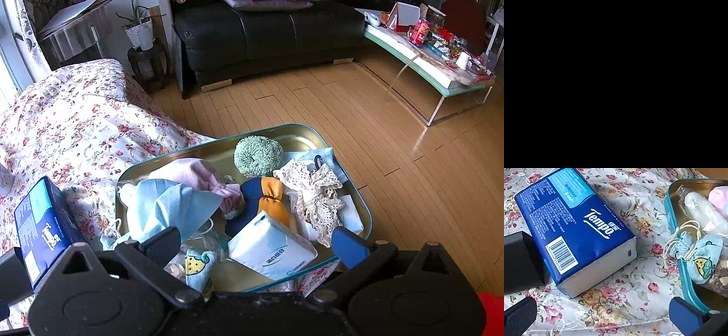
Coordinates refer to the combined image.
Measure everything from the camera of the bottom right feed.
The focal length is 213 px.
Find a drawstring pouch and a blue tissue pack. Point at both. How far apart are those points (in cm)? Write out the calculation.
Drawstring pouch: at (724, 269), depth ≈ 18.1 cm
Blue tissue pack: at (574, 226), depth ≈ 21.7 cm
Gap across the image ≈ 15.3 cm
Depth gap = 21.7 − 18.1 = 3.6 cm
Straight-line distance = √(gap across the image² + depth gap²) = √(15.3² + 3.6²) = 15.7 cm
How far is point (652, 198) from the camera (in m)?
0.287
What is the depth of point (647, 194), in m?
0.300
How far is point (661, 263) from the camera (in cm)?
24.9
